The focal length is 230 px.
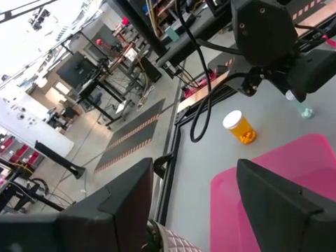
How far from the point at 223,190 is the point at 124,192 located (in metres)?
0.346

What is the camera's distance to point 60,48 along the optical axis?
14.977 ft

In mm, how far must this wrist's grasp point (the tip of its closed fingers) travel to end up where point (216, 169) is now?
407

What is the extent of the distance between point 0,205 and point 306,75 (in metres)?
3.320

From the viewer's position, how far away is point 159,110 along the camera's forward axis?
3.468 m

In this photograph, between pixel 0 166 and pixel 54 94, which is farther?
pixel 54 94

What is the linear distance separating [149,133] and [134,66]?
194.7cm

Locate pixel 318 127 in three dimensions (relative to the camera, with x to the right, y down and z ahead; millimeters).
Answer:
(258, 3, 376)

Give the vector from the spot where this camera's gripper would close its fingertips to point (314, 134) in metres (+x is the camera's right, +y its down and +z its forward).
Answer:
(0.185, -0.008, 0.190)

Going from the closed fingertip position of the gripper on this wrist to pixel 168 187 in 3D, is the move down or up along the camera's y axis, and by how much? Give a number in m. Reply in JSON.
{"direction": "down", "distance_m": 0.135}

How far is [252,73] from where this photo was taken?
12.57 inches

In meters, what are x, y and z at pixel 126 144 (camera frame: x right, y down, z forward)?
(-0.642, 0.288, 3.539)

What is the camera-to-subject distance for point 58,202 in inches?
136.21

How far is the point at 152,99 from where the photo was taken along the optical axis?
13.288 ft

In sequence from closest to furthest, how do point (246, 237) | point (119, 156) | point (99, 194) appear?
point (99, 194)
point (246, 237)
point (119, 156)

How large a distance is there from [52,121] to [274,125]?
16.428ft

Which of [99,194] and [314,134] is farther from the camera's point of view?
[314,134]

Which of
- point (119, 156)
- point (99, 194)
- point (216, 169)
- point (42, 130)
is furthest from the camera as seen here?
point (42, 130)

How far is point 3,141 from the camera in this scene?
13.323 feet

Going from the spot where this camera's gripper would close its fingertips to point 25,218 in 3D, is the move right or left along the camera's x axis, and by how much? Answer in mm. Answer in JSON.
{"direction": "left", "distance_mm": 36}

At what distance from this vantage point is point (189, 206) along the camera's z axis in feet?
1.590

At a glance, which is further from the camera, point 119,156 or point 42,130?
point 42,130

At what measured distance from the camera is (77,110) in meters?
5.000

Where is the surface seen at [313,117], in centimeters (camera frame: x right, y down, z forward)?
(26.2, -1.5, 39.6)

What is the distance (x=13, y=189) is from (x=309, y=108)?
3330mm

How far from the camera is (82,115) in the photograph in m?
5.034

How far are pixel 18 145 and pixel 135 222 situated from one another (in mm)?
4959
